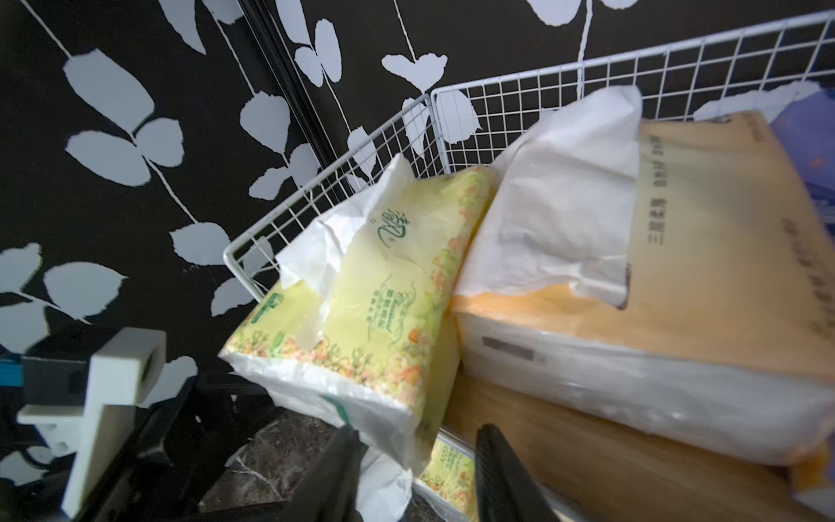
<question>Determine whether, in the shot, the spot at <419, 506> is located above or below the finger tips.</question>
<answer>below</answer>
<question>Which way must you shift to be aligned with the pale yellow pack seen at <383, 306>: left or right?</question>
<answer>left</answer>
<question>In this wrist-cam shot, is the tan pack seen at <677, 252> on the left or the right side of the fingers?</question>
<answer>right</answer>
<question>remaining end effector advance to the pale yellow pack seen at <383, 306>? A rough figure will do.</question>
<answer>about 0.02 meters</answer>
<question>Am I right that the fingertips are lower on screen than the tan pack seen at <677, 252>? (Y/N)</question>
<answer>Y</answer>
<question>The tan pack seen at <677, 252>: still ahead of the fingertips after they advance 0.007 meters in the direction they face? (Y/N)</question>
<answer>Y</answer>
